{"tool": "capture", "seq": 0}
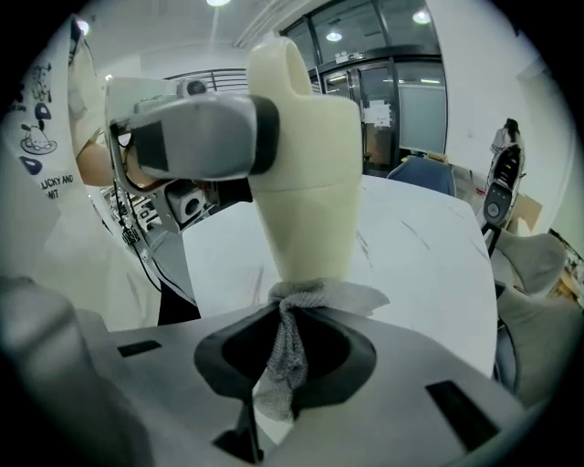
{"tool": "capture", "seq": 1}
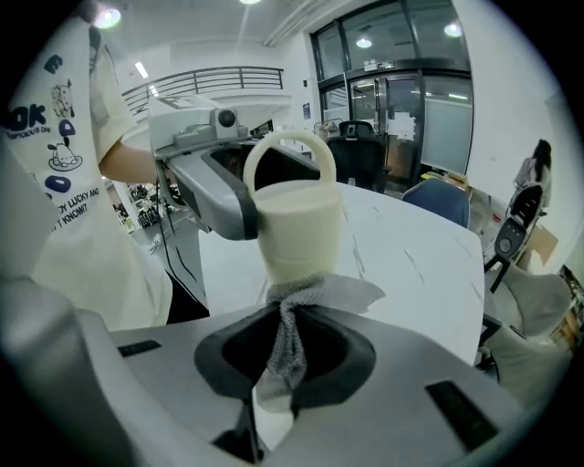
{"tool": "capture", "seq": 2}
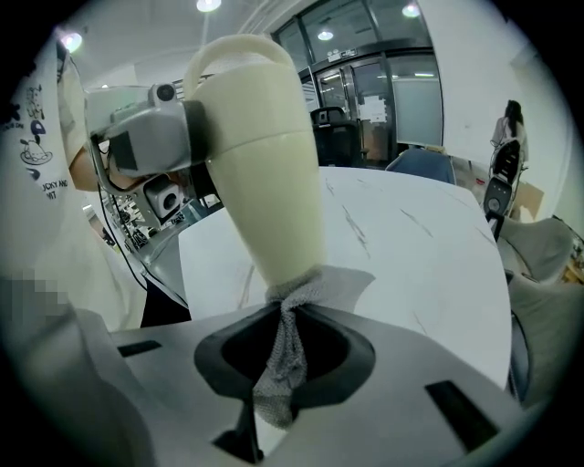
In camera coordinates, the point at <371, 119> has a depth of 203.0 centimetres.
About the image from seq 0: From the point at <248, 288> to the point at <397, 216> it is 34.9 centimetres.
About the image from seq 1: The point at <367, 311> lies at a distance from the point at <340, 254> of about 13.2 centimetres.
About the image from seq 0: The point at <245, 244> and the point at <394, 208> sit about 37.9 centimetres from each other.
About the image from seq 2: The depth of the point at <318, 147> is 111.6 centimetres.
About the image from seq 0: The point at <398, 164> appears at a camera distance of 220.5 centimetres.
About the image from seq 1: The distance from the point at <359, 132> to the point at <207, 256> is 130.9 centimetres.
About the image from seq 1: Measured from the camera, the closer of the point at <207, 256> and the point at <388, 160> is the point at <207, 256>.
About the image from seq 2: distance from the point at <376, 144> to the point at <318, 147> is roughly 224.9 centimetres
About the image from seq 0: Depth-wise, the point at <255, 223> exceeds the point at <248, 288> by 15.3 centimetres.
